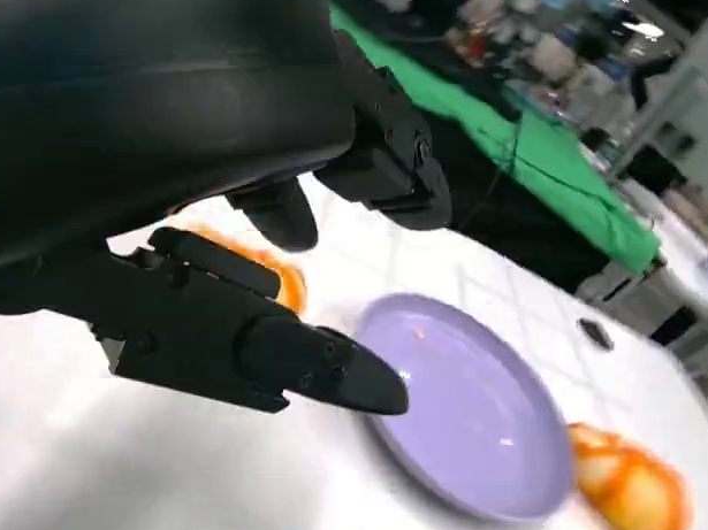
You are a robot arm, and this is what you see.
### the point at (411, 40) vs the point at (600, 501), which is further away
[1] the point at (411, 40)
[2] the point at (600, 501)
1

### How far does the point at (417, 411) sit from the point at (573, 317)?
[1] 15.8 in
[2] 29.4 in
1

### Based on this photo, what's the distance between the point at (490, 446) and the point at (442, 434)?
[1] 8.2 in
[2] 1.8 in
[3] 0.9 in
[4] 3.9 in
2

### How far is the point at (411, 40) from the point at (662, 439)?
[1] 8.8 in
[2] 30.9 in
[3] 4.7 in
[4] 16.5 in
2

